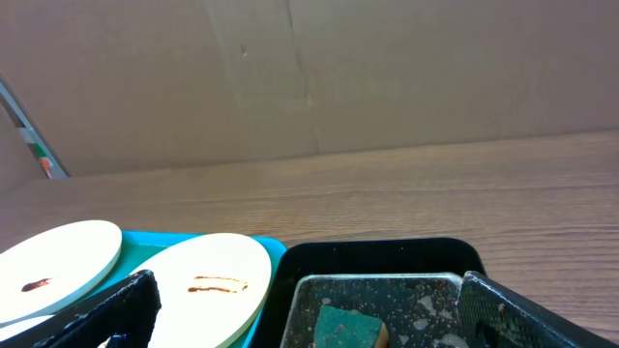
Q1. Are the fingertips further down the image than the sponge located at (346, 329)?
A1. no

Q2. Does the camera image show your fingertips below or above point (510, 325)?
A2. above

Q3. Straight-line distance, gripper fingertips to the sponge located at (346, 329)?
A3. approx 18.3cm

